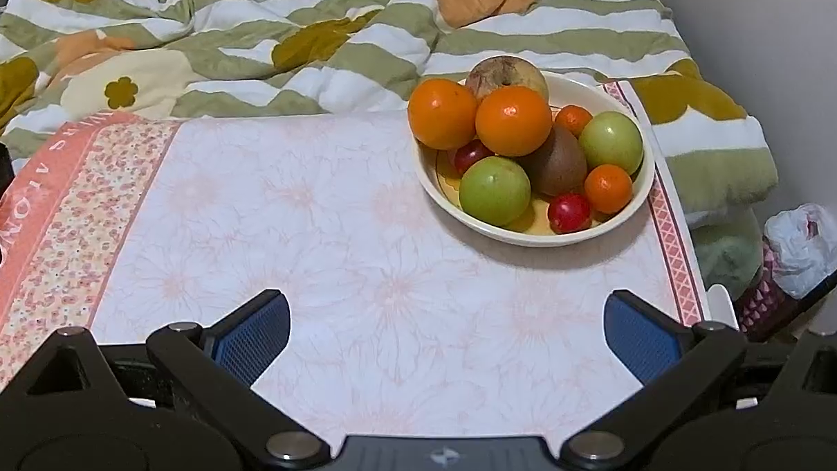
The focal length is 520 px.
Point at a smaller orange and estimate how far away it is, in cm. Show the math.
Pixel: (606, 186)
Opposite edges: (594, 169), (623, 207)
Span in pixels = √((623 − 594)² + (207 − 169)²) = 48 px
True span ≈ 3.6 cm
Depth = focal length × true span / span in pixels = 520 × 3.6 / 48 = 39.0 cm
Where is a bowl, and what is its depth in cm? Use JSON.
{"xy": [437, 176], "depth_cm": 41.8}
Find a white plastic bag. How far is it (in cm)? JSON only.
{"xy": [802, 236], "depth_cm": 68.2}
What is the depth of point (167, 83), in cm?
83.2
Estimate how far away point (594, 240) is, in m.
0.386
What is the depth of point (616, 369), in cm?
31.4
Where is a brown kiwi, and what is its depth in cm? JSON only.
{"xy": [557, 170], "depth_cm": 38.8}
